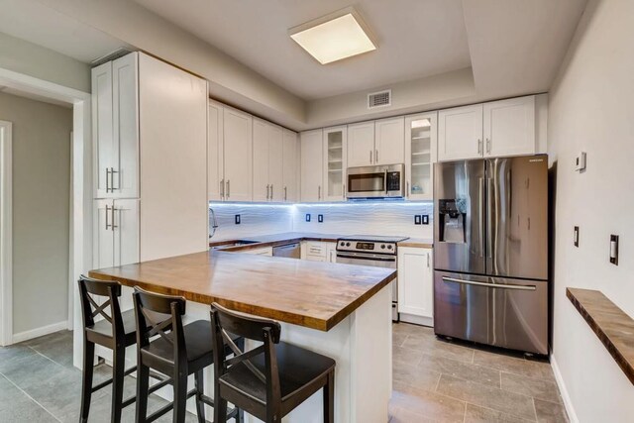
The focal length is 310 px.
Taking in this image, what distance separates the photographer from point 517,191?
102 inches

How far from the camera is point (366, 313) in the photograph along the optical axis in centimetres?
142

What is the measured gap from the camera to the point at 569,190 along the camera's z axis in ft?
6.66

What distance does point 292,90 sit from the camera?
11.8 feet

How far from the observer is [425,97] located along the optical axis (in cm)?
324

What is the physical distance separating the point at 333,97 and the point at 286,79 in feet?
2.37

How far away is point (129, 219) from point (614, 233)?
8.77 feet

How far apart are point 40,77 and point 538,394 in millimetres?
3981

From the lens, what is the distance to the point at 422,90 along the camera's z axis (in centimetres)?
325

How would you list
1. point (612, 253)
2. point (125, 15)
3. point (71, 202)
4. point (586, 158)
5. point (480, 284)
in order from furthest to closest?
point (71, 202) → point (480, 284) → point (125, 15) → point (586, 158) → point (612, 253)

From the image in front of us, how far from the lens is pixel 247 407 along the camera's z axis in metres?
1.09

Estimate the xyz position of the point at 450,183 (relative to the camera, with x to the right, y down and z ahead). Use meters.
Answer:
(1.26, -0.26, 2.90)

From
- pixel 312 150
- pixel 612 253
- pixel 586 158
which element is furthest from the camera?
pixel 312 150

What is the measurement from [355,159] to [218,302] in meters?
2.96

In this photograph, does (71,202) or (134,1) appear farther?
(71,202)

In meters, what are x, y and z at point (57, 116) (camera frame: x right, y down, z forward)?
(-2.72, -1.00, 3.21)

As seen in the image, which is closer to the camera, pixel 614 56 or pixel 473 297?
pixel 614 56

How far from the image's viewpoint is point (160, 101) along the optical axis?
223 centimetres

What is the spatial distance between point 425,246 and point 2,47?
363 cm

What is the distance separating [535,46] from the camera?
80.6 inches

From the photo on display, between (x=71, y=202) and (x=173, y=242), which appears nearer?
(x=173, y=242)

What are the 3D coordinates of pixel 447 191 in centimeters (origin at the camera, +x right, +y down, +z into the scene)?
(124, -19, 292)

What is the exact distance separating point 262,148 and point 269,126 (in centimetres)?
33
